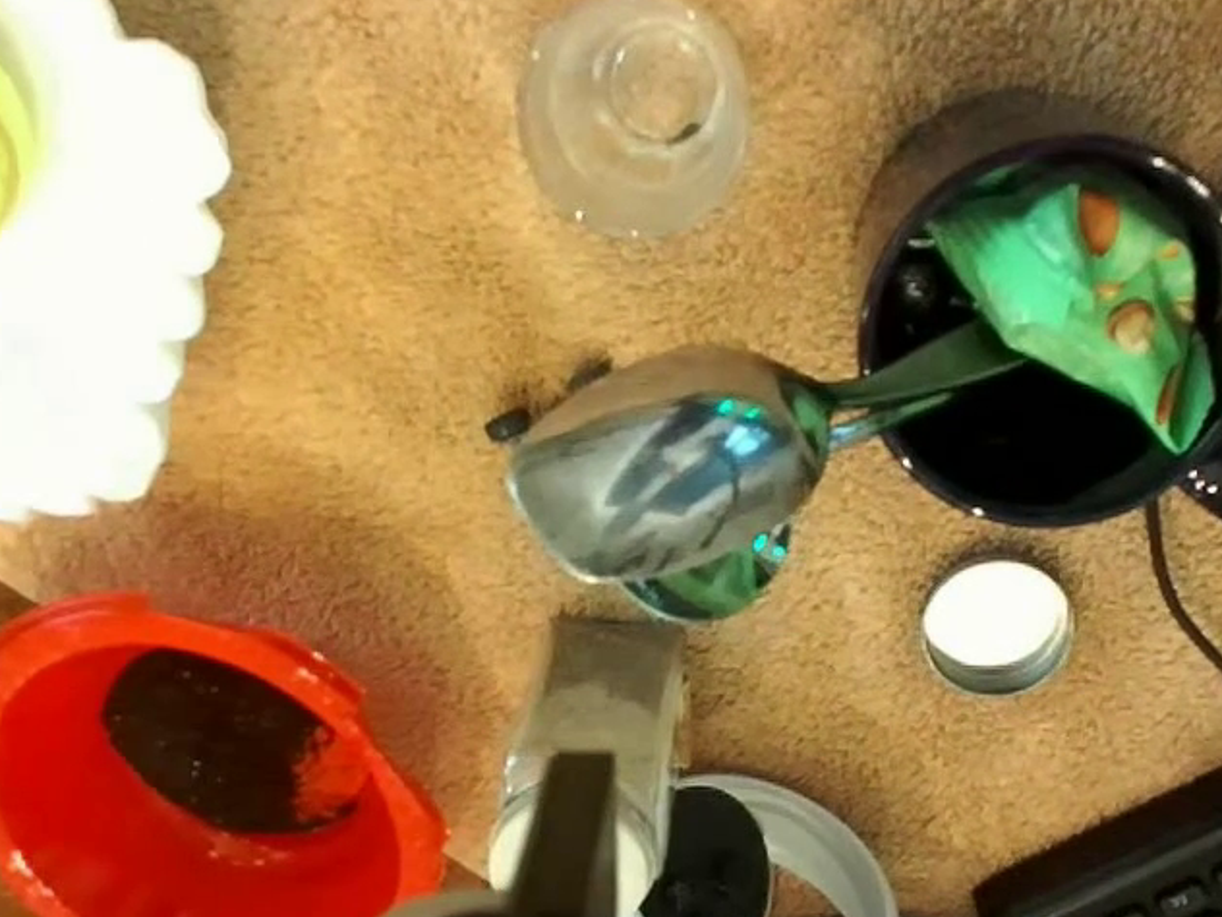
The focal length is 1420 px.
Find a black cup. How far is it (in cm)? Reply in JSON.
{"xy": [1027, 451], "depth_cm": 32.0}
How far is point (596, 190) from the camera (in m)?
0.331
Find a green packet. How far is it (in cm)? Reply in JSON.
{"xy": [1070, 258], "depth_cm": 27.7}
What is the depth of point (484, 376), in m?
0.397
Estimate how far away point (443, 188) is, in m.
0.374
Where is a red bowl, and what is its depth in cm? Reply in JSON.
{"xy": [149, 887], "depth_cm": 45.1}
